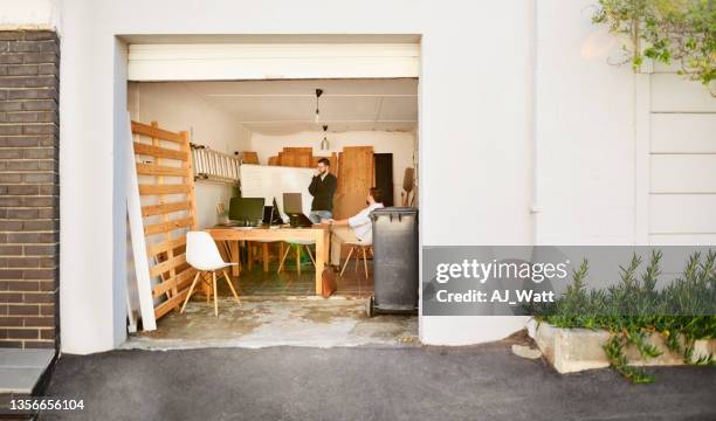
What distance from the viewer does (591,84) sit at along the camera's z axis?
399 cm

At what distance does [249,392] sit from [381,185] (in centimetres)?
754

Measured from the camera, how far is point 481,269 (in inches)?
162

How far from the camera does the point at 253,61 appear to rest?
13.9ft

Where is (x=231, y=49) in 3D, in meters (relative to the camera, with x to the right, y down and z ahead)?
(-1.15, -1.46, 4.20)

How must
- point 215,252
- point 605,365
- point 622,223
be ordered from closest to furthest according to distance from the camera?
1. point 605,365
2. point 622,223
3. point 215,252

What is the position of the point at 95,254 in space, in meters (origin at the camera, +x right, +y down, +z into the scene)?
(-2.22, 0.37, 3.91)

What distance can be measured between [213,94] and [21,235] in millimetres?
4164

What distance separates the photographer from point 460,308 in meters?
4.09

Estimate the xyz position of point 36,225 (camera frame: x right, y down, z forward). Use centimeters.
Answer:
(-258, 12, 371)

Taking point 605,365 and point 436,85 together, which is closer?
point 605,365

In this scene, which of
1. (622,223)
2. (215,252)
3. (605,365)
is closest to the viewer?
(605,365)

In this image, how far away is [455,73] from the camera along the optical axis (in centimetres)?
400

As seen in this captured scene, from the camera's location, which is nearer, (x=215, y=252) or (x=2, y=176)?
(x=2, y=176)

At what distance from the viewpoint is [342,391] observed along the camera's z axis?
3314 millimetres

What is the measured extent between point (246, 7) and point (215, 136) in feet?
15.3

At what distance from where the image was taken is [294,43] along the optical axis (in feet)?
13.8

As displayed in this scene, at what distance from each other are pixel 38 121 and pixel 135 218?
1.16 meters

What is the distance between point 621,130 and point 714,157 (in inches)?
34.5

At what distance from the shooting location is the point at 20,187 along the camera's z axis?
146 inches

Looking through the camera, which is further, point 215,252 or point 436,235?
point 215,252

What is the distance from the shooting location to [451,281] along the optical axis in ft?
13.6

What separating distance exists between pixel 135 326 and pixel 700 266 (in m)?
5.11
